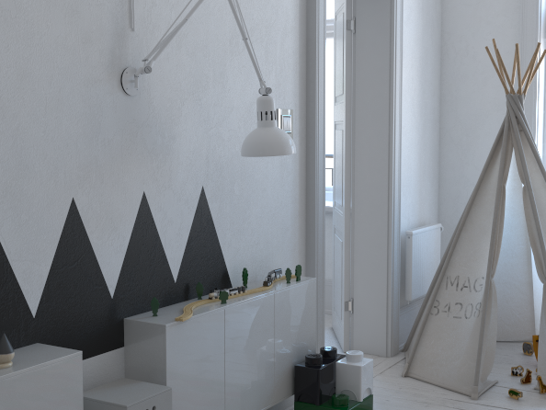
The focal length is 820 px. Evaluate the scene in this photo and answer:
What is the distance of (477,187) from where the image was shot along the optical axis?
4140 millimetres

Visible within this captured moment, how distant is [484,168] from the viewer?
414cm

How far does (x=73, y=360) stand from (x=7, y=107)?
72 centimetres

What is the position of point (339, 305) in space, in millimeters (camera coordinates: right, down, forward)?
(391, 588, 4749)

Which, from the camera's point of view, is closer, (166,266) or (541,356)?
(166,266)

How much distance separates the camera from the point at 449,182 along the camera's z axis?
198 inches

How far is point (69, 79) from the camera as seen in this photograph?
2.47 metres

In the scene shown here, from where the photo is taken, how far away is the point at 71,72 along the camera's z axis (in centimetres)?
247

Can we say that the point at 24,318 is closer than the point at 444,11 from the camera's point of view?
Yes

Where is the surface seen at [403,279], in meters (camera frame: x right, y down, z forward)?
(0.76, 0.43, 4.68)

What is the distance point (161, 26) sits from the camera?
280 centimetres

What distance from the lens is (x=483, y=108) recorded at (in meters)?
4.89

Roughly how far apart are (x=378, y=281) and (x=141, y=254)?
1.98 metres

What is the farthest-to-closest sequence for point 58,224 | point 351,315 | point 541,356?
point 351,315, point 541,356, point 58,224

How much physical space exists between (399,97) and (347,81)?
30 centimetres

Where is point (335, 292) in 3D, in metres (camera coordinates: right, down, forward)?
(0.38, 0.53, 4.94)

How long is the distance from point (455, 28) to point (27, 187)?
131 inches

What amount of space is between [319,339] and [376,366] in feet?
2.21

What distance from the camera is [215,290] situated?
118 inches

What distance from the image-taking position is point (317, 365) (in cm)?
328

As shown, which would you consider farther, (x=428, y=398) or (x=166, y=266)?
(x=428, y=398)

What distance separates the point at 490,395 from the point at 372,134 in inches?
59.2

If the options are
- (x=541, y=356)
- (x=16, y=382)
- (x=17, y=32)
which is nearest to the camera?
(x=16, y=382)
